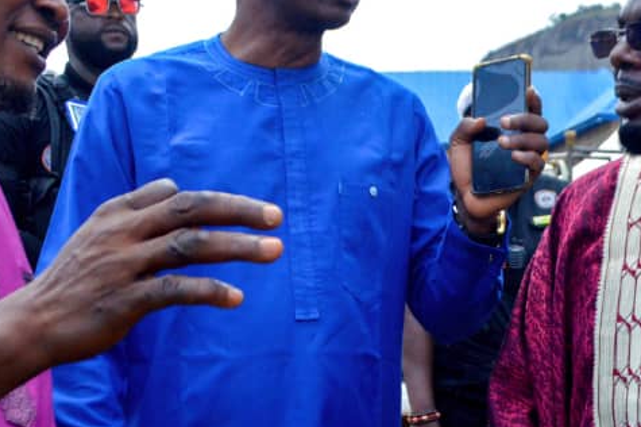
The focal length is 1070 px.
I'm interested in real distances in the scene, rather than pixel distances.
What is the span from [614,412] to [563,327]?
25cm

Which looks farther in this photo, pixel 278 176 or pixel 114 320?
pixel 278 176

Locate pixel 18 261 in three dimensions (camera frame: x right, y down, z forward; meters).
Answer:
(-0.57, 0.09, 2.08)

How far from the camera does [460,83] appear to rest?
15.8m

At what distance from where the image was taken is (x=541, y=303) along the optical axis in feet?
8.50

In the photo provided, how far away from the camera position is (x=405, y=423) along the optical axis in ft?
28.9

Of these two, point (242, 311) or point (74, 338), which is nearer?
point (74, 338)

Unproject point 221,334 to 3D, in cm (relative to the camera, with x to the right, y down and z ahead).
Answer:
(-22, 27, 242)

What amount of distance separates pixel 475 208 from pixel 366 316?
0.36 metres

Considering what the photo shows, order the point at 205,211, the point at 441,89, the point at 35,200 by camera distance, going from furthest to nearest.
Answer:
the point at 441,89, the point at 35,200, the point at 205,211

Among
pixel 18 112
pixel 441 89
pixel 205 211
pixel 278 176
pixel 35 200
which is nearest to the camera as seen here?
pixel 205 211

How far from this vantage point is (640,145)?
8.17 ft

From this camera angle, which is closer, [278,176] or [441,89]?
[278,176]

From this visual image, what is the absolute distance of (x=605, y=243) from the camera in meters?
2.53

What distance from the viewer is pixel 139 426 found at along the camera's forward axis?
244 centimetres

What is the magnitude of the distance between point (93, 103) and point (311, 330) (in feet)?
2.50

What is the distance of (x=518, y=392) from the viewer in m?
2.61

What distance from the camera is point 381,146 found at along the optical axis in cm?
268

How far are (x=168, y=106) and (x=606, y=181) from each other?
1.11 metres

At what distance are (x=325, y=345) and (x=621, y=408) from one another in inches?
26.8

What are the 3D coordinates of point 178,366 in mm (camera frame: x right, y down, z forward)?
(-310, 337, 2425)

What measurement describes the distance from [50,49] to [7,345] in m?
0.81

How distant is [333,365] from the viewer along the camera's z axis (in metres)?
2.45
